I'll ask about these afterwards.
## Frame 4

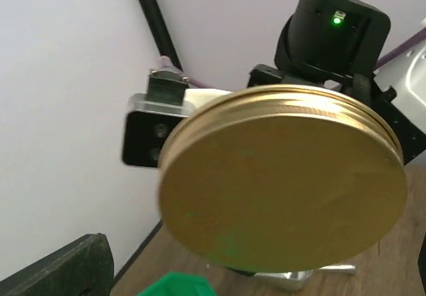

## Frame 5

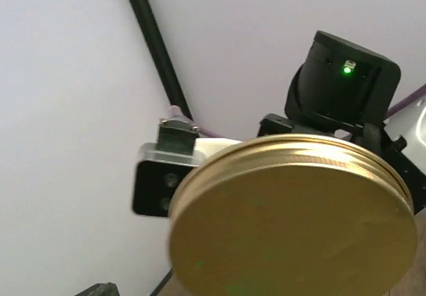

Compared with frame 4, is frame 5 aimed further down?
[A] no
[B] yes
A
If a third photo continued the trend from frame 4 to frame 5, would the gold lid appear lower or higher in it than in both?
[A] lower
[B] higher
A
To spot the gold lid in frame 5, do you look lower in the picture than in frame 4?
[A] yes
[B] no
A
